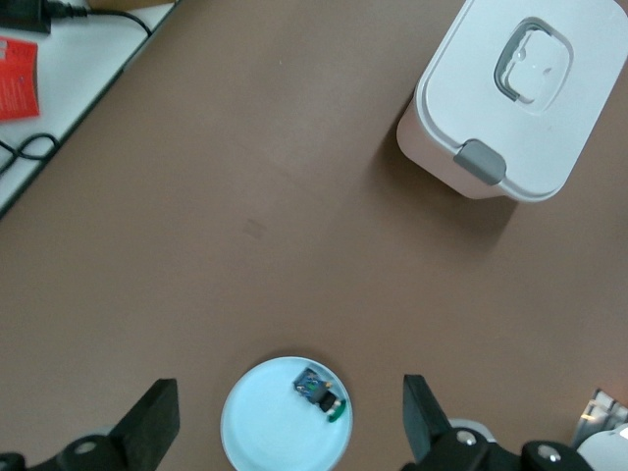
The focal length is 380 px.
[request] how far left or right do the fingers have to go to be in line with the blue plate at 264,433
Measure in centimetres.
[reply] Close to 6.6 centimetres left.
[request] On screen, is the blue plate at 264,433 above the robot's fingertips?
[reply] No.
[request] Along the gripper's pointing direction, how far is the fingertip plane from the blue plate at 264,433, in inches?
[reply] Approx. 14.2 inches.
